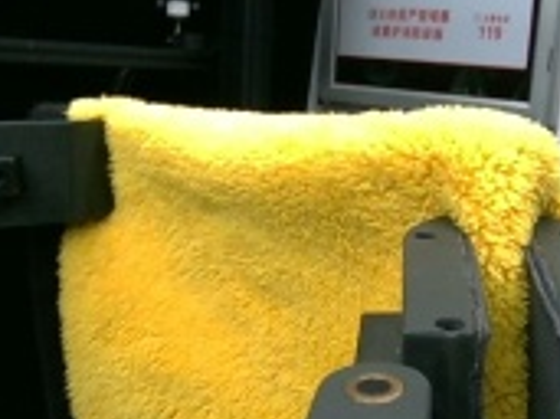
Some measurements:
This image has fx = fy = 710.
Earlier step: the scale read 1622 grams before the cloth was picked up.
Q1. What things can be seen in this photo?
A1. A fluffy yellow cloth, dark gripper parts and a white sign with red writing are in view.

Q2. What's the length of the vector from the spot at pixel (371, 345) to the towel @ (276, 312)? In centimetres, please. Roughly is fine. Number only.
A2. 6

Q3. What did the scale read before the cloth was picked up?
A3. The scale read 1622 grams.

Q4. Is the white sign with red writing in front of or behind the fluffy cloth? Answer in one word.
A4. Behind

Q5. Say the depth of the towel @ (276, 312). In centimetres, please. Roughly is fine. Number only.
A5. 15

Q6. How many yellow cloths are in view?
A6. Just one.

